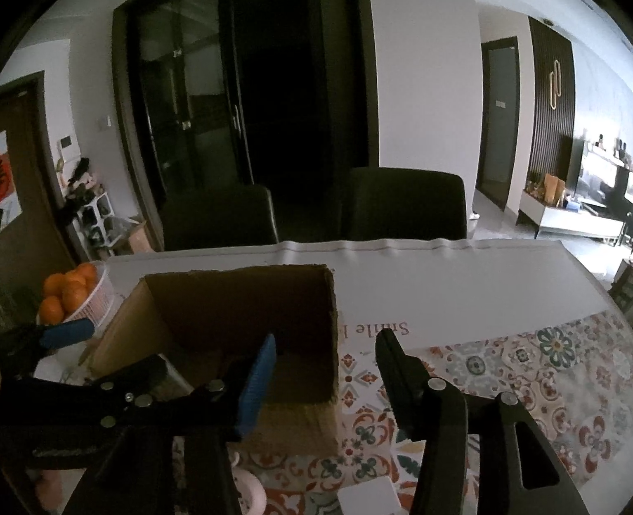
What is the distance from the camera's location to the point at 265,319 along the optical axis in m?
0.28

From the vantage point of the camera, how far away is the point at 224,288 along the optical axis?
0.854 ft

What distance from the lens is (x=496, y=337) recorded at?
306 mm

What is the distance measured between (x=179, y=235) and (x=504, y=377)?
2.632 ft

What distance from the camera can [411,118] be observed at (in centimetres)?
108.3

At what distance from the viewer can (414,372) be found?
0.08 metres

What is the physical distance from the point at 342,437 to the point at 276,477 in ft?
0.29

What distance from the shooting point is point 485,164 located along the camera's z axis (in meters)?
2.71

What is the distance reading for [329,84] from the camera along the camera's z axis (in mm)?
1181

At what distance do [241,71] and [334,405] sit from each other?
154.2cm

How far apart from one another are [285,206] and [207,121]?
0.74 m

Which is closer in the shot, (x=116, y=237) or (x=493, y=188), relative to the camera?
(x=116, y=237)

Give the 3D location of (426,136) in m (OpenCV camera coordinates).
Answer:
(0.560, -0.635, 1.128)

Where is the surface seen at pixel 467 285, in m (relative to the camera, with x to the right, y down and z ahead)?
(0.279, 0.048, 0.410)

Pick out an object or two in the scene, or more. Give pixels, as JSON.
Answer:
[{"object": "white square block", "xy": [366, 500]}]

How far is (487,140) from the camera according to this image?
2575 mm

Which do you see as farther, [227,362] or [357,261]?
[357,261]

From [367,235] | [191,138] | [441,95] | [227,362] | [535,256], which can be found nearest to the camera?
[227,362]
